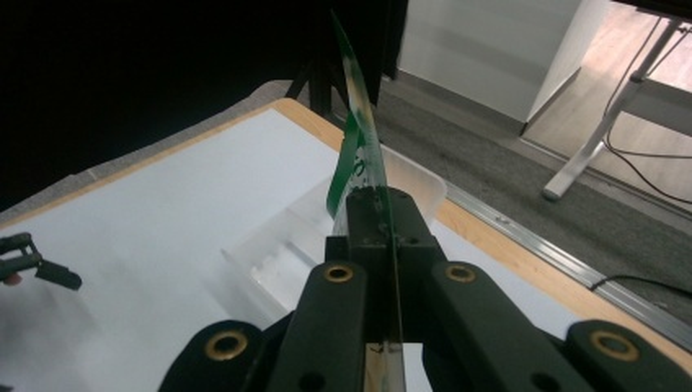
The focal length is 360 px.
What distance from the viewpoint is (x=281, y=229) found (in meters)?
0.435

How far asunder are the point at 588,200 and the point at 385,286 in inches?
65.57

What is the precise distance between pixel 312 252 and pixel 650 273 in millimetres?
1338

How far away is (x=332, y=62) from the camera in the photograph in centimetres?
162.9

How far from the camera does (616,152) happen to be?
1624 millimetres

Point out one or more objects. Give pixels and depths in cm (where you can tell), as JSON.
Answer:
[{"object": "pouch", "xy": [356, 142]}, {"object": "container", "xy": [283, 258], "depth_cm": 44.2}]

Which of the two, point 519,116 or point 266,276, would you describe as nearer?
point 266,276

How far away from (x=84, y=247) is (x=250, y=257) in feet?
0.729

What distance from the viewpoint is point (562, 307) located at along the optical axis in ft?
1.328

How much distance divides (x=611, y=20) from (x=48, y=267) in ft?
12.090

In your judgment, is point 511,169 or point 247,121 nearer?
point 247,121

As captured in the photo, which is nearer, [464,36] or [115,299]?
[115,299]

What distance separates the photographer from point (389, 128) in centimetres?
173.4

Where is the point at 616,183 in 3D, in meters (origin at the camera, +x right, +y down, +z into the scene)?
(1.152, -0.050, 1.498)

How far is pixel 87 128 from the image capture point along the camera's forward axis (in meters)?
1.052

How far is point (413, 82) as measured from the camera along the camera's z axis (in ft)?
6.451

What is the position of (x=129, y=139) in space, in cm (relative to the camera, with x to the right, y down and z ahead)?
(-72.5, -18.8, 118.6)

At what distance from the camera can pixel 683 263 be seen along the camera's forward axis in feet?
4.040
